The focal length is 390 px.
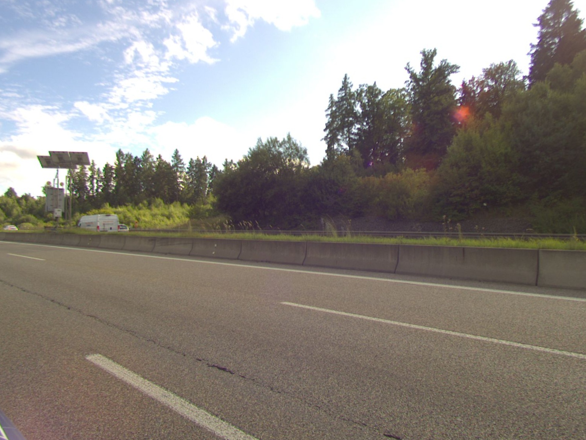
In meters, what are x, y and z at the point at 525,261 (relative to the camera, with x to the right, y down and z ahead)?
(5.37, 0.93, 8.98)

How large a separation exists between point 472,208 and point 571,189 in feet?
23.2

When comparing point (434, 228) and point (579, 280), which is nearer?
point (579, 280)

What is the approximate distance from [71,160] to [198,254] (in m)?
21.1

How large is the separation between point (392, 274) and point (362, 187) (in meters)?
31.9

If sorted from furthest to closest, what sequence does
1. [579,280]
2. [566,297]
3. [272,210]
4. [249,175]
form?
[272,210] → [249,175] → [579,280] → [566,297]

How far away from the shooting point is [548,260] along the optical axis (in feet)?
28.3

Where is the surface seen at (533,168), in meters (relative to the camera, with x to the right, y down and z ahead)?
(18.59, -3.84, 30.00)

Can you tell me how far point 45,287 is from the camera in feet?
32.2

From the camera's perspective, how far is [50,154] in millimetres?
31551

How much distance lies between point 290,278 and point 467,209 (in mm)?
26511

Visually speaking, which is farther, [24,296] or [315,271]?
[315,271]

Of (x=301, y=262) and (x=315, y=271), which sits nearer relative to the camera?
(x=315, y=271)

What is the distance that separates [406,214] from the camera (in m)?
37.0

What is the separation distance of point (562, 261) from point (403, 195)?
96.2ft

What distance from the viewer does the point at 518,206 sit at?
1240 inches

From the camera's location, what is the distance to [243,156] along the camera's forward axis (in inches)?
2021

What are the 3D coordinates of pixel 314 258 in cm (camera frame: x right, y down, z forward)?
(74, 126, 1326)

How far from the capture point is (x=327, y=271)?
11883 mm

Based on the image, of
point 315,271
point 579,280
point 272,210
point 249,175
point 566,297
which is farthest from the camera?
point 272,210

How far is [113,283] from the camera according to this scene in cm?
1018

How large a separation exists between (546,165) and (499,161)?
11.4 feet

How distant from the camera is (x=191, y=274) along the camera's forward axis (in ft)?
38.7
